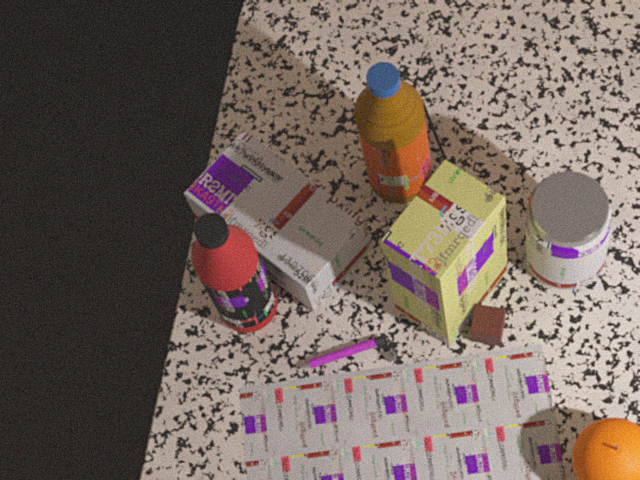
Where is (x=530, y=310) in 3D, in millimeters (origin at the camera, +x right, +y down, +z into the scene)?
(205, 69, 1384)

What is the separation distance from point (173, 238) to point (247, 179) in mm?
1134

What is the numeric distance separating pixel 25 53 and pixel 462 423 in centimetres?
163.0

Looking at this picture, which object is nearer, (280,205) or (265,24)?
(280,205)

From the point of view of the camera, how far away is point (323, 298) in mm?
1407

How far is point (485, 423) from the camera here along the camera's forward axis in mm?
1345

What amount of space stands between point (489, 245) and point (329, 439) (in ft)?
0.803

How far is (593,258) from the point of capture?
1.324 meters

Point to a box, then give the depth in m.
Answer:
(446, 251), 1.231 m

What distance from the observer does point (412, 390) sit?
4.485 feet

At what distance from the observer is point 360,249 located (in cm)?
140.6

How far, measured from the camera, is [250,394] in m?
1.387

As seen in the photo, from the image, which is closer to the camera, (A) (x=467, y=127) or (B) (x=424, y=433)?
(B) (x=424, y=433)

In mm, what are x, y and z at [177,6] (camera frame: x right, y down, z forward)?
(-273, -447, 2718)

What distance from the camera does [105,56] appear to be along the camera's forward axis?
2.695 m

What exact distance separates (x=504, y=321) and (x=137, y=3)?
5.101 ft

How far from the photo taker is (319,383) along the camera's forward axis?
1382mm

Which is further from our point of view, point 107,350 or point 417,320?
point 107,350
